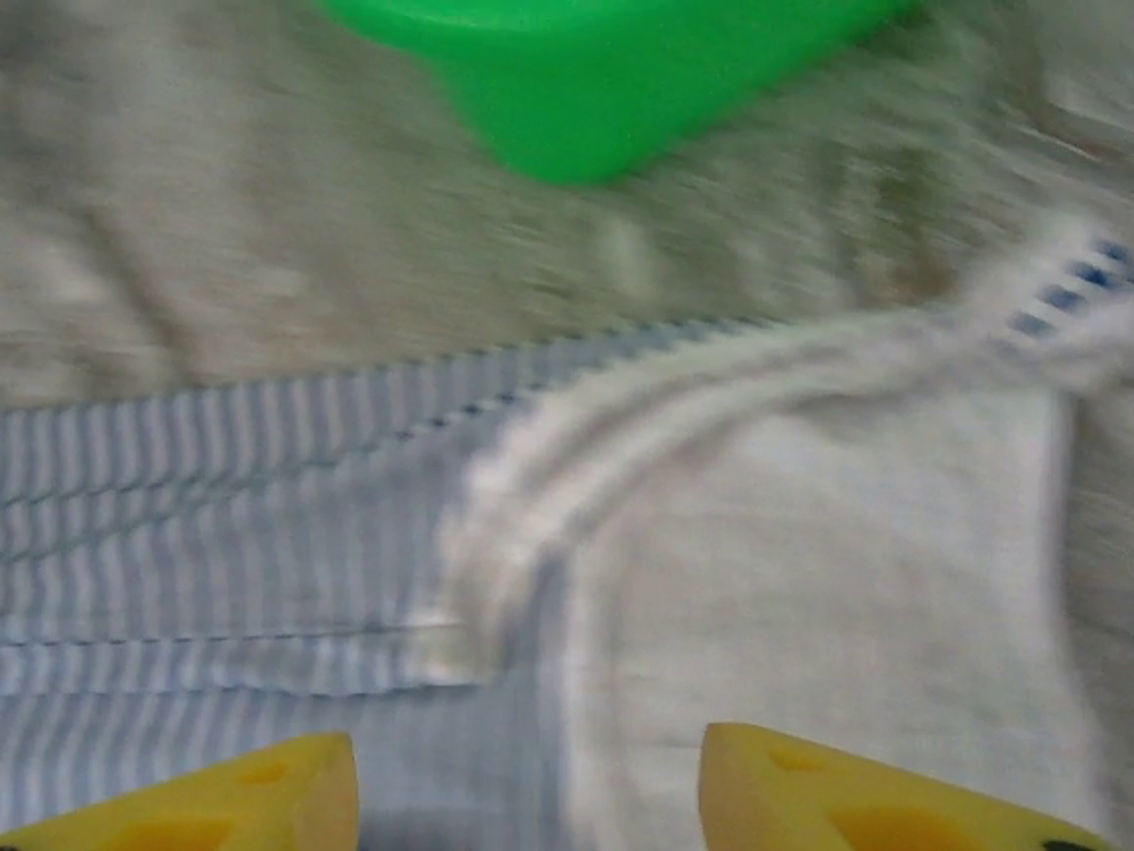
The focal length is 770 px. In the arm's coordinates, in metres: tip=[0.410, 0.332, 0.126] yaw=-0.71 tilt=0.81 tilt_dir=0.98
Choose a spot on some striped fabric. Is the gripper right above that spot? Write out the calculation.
Striped fabric: pixel (144, 591)
Going straight down, the gripper lands at: (582, 763)
Gap right in the image ≈ -0.127 m
Gap up in the image ≈ 0.050 m
Image right, in the arm's axes = (cos(yaw), sin(yaw)) = (cos(-0.71), sin(-0.71)) = (0.758, -0.652)
Image up, in the arm's axes = (-sin(yaw), cos(yaw)) = (0.652, 0.758)
Move = gap right * image right + gap up * image up = -0.127 * (0.758, -0.652) + 0.050 * (0.652, 0.758) = (-0.064, 0.121) m
New position = tip + move = (0.410, 0.332) + (-0.064, 0.121) = (0.346, 0.453) m
Length of the move = sqrt((-0.064)^2 + 0.121^2) = 0.137 m
Lined up (within 0.02 m)? 0.137 >= 0.02, so no
